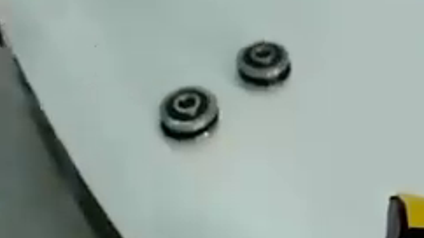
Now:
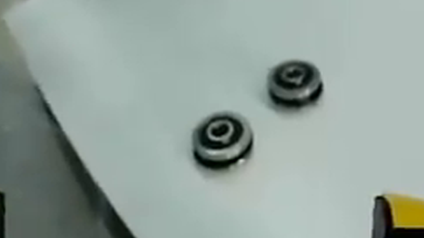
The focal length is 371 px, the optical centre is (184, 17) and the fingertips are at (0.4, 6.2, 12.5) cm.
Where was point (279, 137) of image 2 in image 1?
[245, 113]
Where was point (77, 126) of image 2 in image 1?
[50, 97]
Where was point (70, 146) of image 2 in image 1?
[43, 114]
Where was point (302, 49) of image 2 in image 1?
[275, 33]
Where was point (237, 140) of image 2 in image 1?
[203, 113]
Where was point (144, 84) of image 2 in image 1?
[118, 58]
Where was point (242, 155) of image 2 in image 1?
[207, 127]
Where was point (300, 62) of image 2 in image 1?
[270, 43]
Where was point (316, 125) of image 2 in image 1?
[283, 104]
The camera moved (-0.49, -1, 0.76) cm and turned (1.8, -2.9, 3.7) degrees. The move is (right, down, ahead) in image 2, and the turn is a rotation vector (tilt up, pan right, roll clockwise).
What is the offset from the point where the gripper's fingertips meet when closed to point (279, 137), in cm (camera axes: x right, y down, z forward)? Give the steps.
Same point in image 1: (245, 113)
Lens distortion: too large to triangulate
Depth by eye: about 25.1 cm
Right of the camera: about 6.8 cm
Down from the camera: about 8.7 cm
From the fingertips = (right, down, depth) - fingertips = (6.8, 8.7, 25.1) - (0.4, 6.2, 12.5) = (6.4, 2.5, 12.6) cm
Between the fingers? no
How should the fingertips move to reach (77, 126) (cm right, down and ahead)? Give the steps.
Same point in image 1: (50, 97)
Lens distortion: too large to triangulate
Depth by eye: about 31.7 cm
Right of the camera: about -9.7 cm
Down from the camera: about 10.0 cm
From the fingertips = (right, down, depth) - fingertips = (-9.7, 10.0, 31.7) - (0.4, 6.2, 12.5) = (-10.1, 3.8, 19.2) cm
Between the fingers? no
